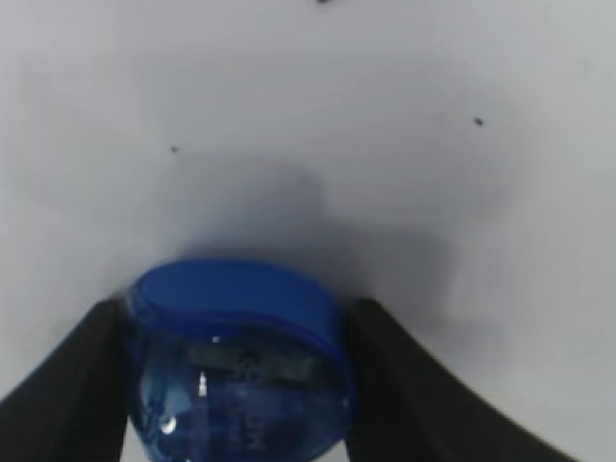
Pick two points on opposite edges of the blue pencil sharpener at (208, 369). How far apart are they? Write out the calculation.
Actual size ≈ 3.7 cm
Edges: (126, 373), (347, 363)
Size in pixels = √((347 - 126)² + (373 - 363)²) = 221 px
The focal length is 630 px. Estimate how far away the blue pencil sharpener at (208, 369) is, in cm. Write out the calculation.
Distance from the camera = focal length · actual size / size in pixels = 630 · 3.7 / 221 = 10.5 cm
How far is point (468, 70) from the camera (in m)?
0.099
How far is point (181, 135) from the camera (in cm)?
10.5
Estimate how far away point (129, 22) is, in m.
0.097
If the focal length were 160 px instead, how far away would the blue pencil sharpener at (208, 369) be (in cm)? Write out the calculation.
Distance from the camera = focal length · actual size / size in pixels = 160 · 3.7 / 221 = 2.7 cm
